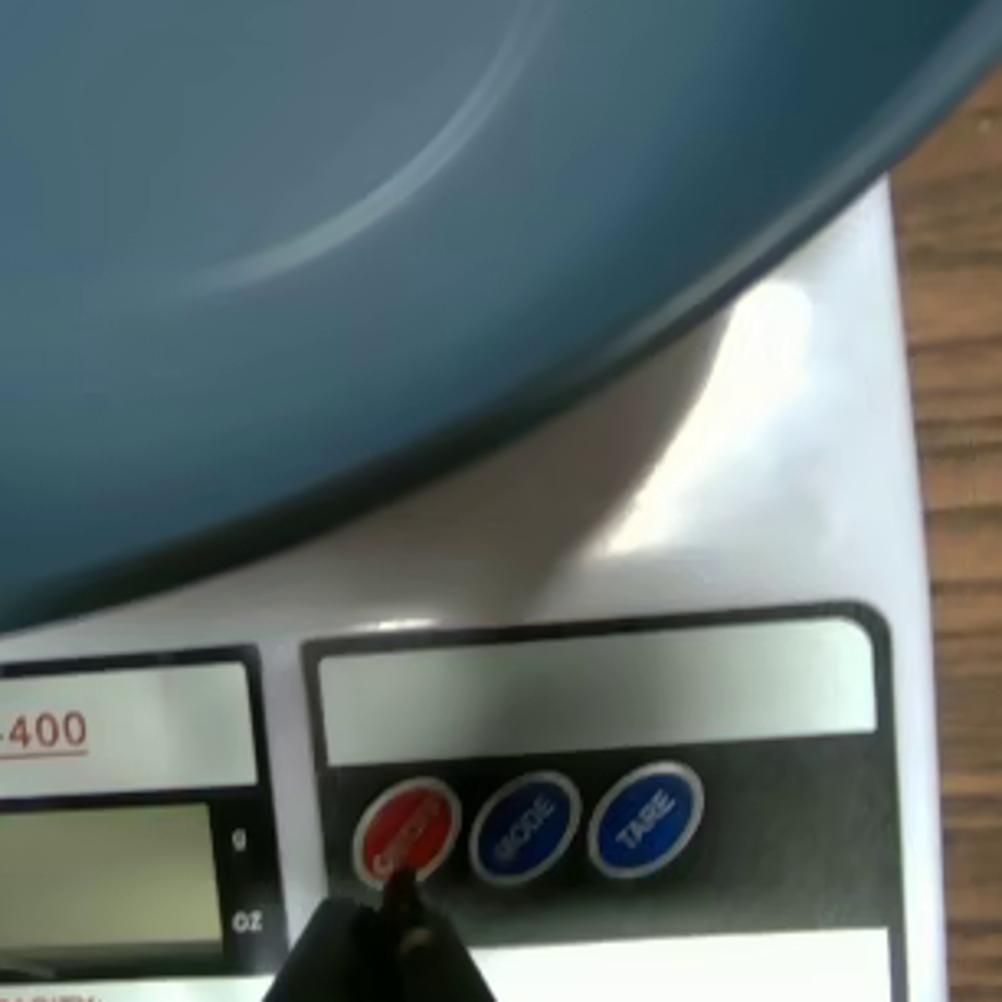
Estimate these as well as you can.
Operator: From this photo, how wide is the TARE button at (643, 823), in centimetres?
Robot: 1.1 centimetres
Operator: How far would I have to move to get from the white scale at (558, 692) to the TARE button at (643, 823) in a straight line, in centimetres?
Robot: 1.9 centimetres
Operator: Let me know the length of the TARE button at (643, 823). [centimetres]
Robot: 1.6 centimetres
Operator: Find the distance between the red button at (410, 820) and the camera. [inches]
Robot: 5.1 inches
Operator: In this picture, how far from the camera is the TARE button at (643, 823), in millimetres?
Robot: 126 millimetres
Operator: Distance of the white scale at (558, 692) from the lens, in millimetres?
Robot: 126 millimetres
